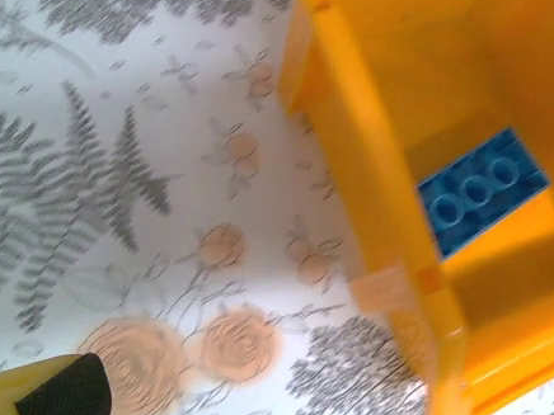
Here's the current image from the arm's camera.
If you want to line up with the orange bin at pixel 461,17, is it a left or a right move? right
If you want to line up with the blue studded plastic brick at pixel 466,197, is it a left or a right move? right
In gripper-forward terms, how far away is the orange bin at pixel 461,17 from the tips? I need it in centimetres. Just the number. 19
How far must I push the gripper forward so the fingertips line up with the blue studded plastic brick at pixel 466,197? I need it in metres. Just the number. 0.11
